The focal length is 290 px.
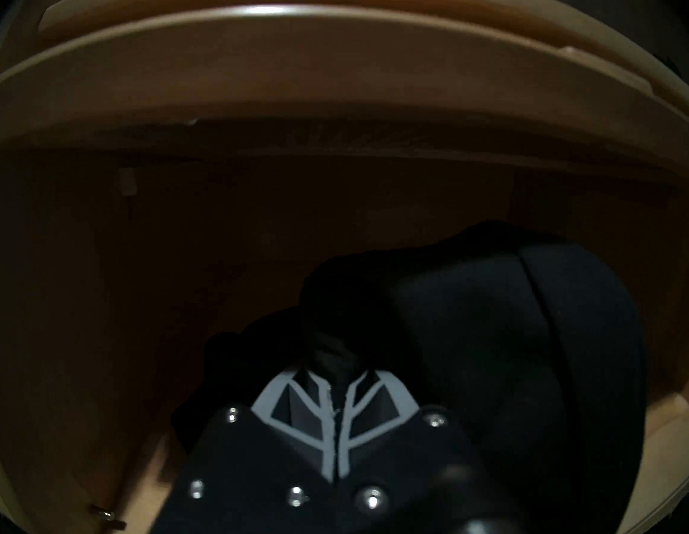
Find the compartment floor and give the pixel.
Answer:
[667,454]

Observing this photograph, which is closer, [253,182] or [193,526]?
[193,526]

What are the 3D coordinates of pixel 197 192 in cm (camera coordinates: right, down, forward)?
(-11.9, -6.1, 22.8)

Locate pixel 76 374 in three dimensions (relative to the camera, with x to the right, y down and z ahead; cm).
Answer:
(-10.7, 4.2, 9.5)

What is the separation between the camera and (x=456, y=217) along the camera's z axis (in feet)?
1.213

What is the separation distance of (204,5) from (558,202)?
14.23 inches

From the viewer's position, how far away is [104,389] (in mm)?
112

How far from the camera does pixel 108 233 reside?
0.396 ft

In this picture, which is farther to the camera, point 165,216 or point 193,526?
point 165,216

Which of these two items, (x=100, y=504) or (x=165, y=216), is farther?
(x=165, y=216)

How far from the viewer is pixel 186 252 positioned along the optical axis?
0.209m

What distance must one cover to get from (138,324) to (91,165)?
3.34 inches

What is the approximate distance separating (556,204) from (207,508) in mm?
387

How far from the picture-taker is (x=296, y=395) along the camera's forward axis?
9.0cm

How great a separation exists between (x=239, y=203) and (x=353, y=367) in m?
0.262

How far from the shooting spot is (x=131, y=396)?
0.435 feet

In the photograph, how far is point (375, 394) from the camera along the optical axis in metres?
0.091

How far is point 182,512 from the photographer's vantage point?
0.045 metres
